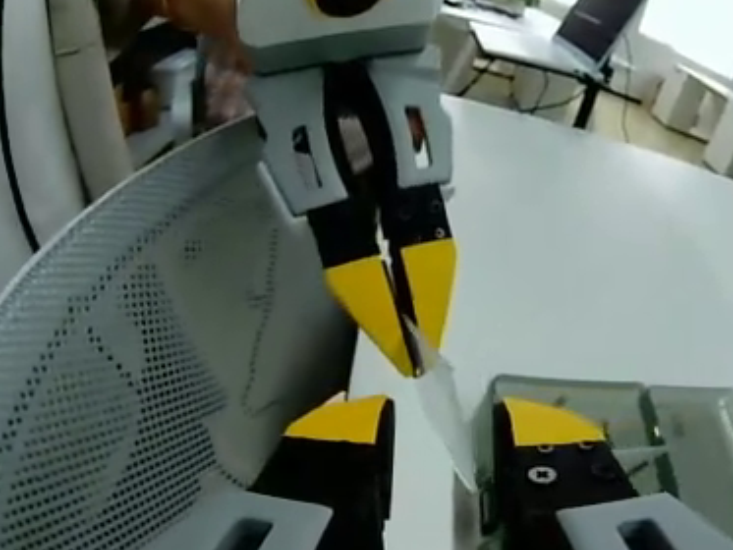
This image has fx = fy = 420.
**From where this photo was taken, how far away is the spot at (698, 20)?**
295 cm

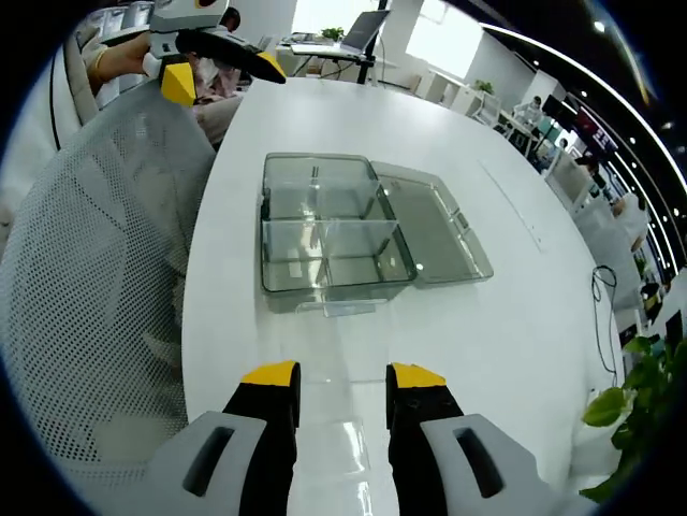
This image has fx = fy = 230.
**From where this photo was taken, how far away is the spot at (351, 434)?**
14 cm

